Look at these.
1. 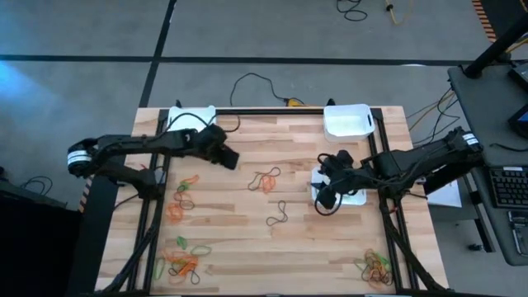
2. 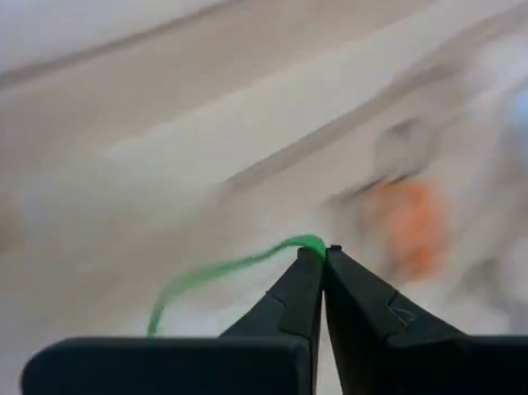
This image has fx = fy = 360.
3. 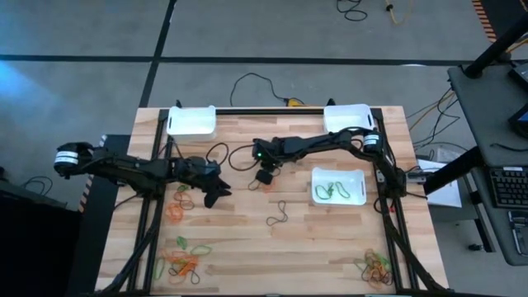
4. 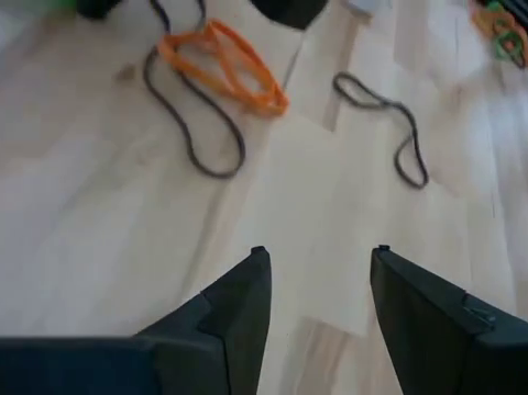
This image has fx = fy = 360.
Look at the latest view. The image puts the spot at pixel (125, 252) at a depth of 157 mm.
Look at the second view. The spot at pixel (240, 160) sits 214 mm from the camera.
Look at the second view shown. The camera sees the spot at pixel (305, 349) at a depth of 36 mm.
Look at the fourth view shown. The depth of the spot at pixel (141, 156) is 179 mm.
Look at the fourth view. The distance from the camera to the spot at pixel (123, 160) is 174 mm.
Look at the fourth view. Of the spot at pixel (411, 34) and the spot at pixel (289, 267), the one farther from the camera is the spot at pixel (411, 34).
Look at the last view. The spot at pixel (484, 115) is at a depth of 367 mm.
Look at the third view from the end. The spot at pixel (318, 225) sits 230 mm from the camera.
